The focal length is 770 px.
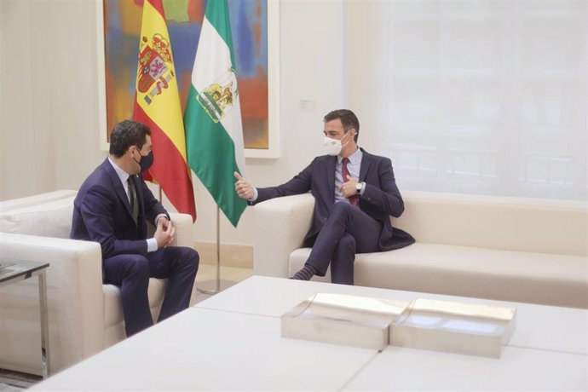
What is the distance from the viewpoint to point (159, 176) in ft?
16.4

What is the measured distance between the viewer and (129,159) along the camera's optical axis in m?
3.91

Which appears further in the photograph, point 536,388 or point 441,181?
point 441,181

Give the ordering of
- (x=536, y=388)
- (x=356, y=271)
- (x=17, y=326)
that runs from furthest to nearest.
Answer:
(x=356, y=271) > (x=17, y=326) > (x=536, y=388)

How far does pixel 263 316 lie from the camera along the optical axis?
2.61 m

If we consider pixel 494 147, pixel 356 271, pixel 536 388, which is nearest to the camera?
pixel 536 388

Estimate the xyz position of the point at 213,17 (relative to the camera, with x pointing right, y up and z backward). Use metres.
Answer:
(-0.54, 1.19, -5.09)

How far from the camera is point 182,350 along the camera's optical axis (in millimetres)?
2244

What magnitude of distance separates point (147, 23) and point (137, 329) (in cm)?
231

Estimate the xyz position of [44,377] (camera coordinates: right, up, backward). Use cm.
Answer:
(-111, -81, -340)

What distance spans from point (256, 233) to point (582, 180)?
89.9 inches

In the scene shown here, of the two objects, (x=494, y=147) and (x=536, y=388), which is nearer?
(x=536, y=388)

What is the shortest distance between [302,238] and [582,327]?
2.19 meters

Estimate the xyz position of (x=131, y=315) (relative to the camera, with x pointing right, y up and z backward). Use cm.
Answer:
(-77, -57, -364)

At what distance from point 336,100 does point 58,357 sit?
9.38 feet

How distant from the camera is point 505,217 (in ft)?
14.6

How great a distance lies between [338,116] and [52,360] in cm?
216

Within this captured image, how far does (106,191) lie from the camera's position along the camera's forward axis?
3.75 m

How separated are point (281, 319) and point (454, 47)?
3.44 m

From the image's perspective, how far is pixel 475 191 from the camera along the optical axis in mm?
5379

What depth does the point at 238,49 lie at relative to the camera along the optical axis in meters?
5.75

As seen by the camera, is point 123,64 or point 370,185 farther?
point 123,64

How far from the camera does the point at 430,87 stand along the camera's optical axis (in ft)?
17.7
